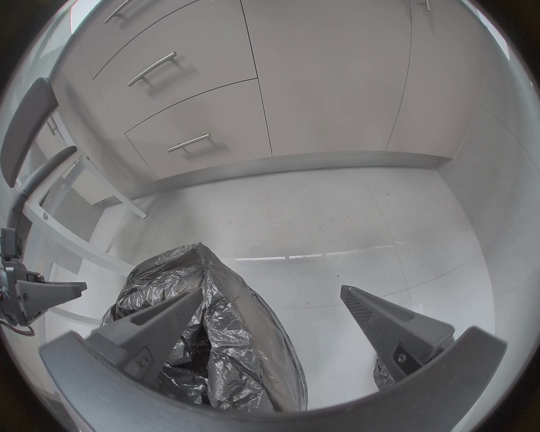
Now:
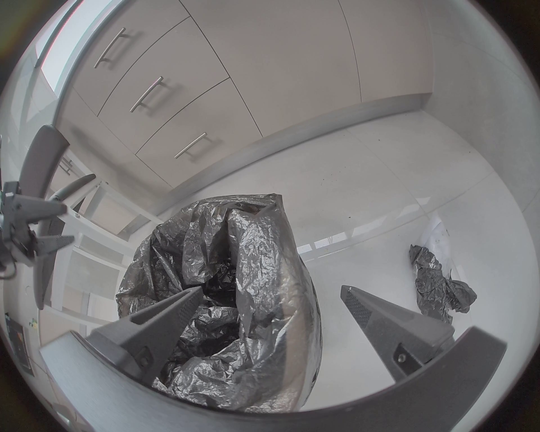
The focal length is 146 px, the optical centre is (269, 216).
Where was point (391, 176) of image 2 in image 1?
[388, 240]
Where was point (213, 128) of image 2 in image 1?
[220, 130]
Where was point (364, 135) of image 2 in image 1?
[374, 183]
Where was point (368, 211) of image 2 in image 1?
[357, 272]
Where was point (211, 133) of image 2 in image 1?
[216, 135]
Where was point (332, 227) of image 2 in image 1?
[319, 281]
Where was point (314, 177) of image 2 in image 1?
[313, 218]
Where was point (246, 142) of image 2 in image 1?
[253, 156]
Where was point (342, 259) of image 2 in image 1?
[320, 315]
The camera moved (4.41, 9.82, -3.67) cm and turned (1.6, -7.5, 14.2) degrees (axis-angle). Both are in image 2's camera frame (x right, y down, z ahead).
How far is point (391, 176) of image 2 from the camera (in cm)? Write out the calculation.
In image 1: (388, 240)
Lens distortion: too large to triangulate
Depth by eye ~ 32.7 cm
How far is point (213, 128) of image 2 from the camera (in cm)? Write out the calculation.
In image 1: (220, 130)
Lens distortion: too large to triangulate
Depth by eye ~ 41.7 cm
